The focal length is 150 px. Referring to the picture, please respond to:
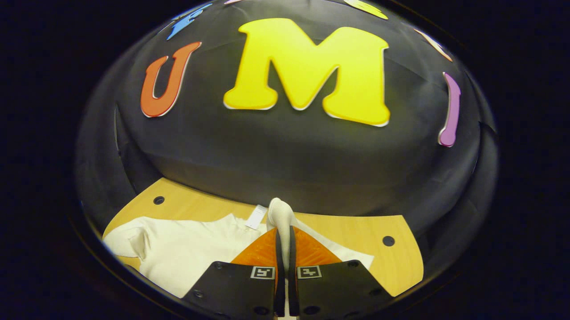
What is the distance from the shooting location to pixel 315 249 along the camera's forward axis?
0.293ft

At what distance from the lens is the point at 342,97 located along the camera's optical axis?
25.3cm

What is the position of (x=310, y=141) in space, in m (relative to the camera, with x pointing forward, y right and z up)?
(0.310, 0.055, 0.056)

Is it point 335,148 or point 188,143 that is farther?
point 188,143

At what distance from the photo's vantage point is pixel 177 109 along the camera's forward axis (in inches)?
11.68

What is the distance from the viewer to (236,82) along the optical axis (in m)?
0.259

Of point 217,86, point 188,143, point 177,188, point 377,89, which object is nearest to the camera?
point 377,89

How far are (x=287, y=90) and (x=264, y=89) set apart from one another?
0.051 m

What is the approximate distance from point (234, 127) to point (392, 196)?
0.536 meters

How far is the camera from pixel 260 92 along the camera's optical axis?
0.885 feet

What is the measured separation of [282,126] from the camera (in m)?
0.301

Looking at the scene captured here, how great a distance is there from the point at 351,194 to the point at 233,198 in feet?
1.303

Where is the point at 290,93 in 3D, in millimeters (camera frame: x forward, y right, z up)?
(263, 9, 167)

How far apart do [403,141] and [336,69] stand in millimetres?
259

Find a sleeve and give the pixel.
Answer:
[280, 215]

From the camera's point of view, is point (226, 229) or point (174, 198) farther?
point (174, 198)

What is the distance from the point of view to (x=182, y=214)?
378 millimetres

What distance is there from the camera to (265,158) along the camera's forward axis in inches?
13.70
